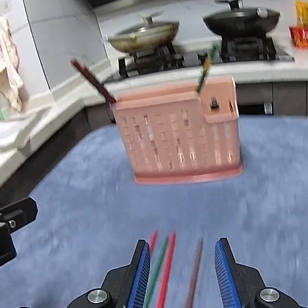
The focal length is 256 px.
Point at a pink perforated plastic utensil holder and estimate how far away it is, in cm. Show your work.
Position in the image: (180, 133)
Opposite edges: (121, 139), (238, 125)
Apparent size = sqrt((238 - 121)^2 + (139 - 125)^2) = 118 px
Actual size: about 18.1 cm
Depth = focal length * actual size / apparent size = 256 * 18.1 / 118 = 39.3 cm
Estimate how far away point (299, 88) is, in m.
0.735
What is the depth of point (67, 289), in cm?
28.4
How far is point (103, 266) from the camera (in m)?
0.307
